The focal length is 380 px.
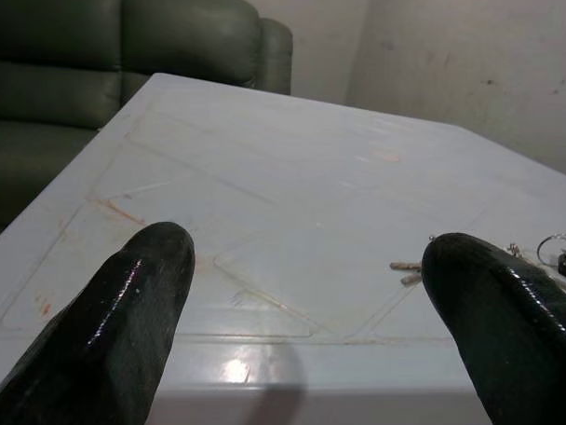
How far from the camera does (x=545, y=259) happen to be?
13.72 inches

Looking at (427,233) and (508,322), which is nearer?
(508,322)

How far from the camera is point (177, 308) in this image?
9.1cm

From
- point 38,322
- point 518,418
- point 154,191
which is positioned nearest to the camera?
point 518,418

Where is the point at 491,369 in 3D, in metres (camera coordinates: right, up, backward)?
(0.042, -0.032, -0.075)

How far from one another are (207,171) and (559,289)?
13.58 inches

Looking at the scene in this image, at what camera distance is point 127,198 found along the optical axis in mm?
307

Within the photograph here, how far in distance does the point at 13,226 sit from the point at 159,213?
0.10 meters

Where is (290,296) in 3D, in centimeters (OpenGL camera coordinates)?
(0.5, -5.3, -23.6)

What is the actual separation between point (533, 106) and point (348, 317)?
0.91 metres

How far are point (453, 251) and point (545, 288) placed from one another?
0.074 ft

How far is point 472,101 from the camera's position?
3.374 ft

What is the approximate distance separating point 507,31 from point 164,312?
115.3 centimetres

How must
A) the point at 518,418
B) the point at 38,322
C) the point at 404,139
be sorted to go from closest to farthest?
the point at 518,418, the point at 38,322, the point at 404,139

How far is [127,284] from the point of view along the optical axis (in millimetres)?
68

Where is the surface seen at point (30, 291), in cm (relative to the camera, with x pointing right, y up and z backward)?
(-13.5, -4.2, -19.8)

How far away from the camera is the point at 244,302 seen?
0.734 ft

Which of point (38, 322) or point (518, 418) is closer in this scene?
point (518, 418)

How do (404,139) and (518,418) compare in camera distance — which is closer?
(518,418)

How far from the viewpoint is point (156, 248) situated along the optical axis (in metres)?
0.08

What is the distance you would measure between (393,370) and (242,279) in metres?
0.10

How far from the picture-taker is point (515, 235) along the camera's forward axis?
38.9cm

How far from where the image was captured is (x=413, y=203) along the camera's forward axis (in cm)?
41.5
